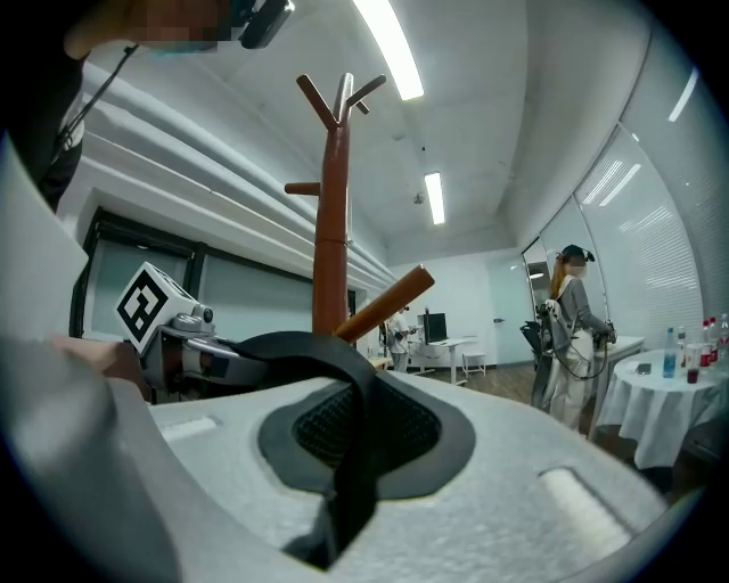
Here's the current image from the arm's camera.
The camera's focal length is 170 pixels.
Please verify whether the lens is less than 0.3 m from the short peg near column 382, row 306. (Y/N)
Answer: Y
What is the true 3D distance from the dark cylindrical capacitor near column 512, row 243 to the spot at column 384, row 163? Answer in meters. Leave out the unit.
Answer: dark cylindrical capacitor not found
